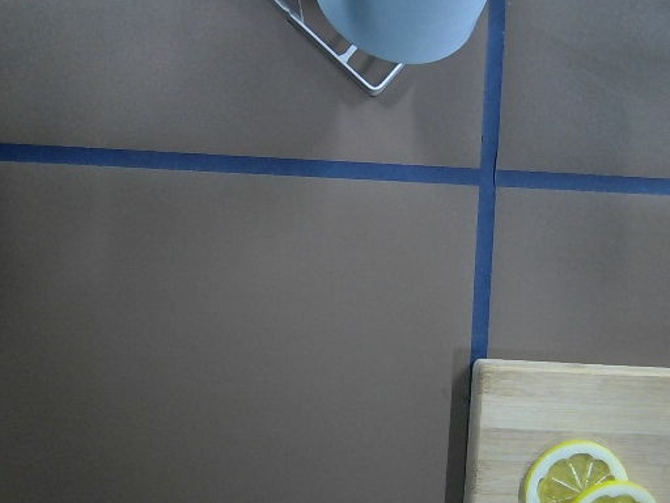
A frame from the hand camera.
Can you tell how far the spot at pixel column 343, row 474 is from the camera?
A: 14 in B: 29 in
Answer: A
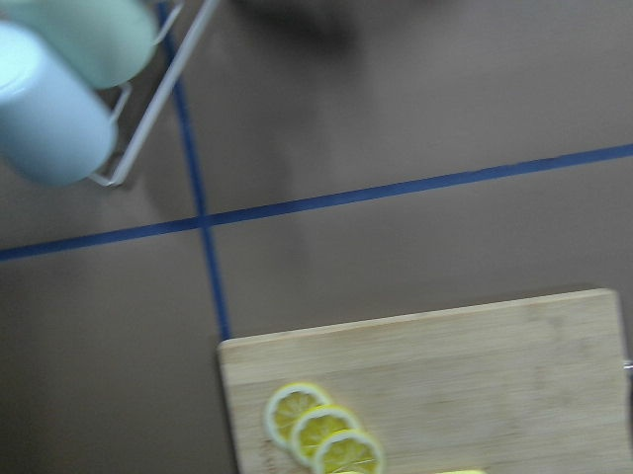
Can you tell how far the spot at pixel column 524, row 57 is from the camera?
A: 5 in B: 15 in C: 8 in
Answer: B
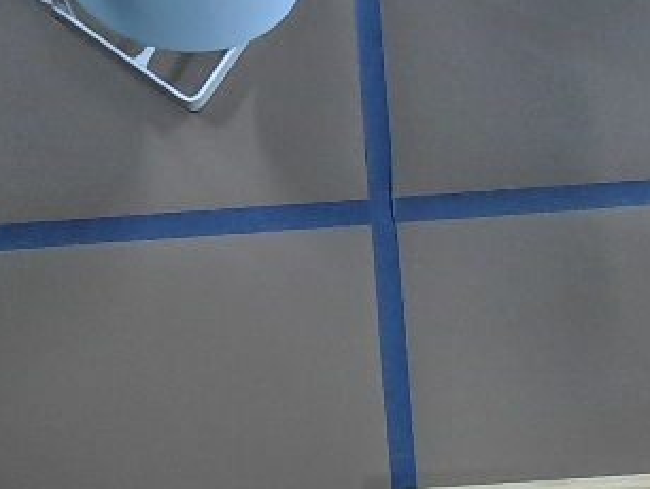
Can you tell how far the spot at pixel column 39, row 96 is from the camera?
A: 15 in B: 26 in
Answer: A
